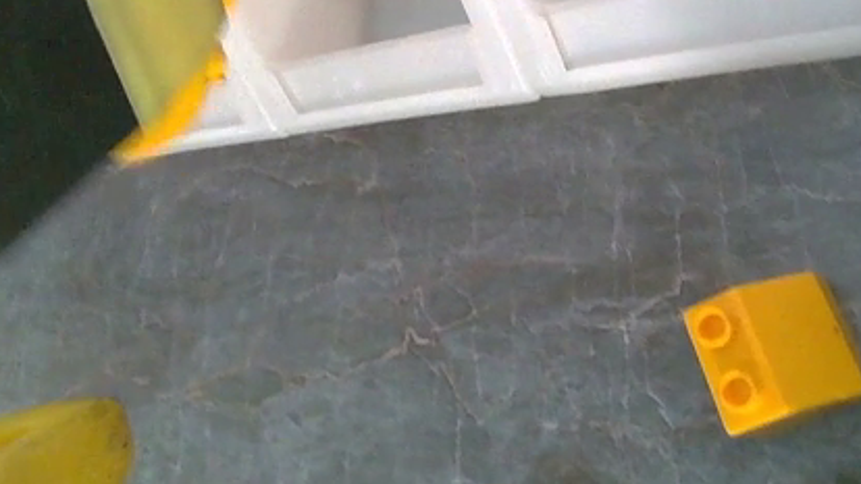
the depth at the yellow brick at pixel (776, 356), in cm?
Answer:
approx. 19.2 cm
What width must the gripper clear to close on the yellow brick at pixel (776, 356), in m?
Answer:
approx. 0.037 m
